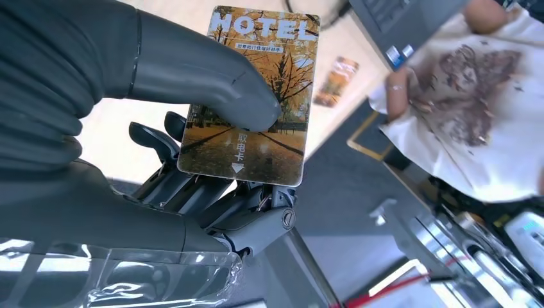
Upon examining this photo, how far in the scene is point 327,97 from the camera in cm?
47.8

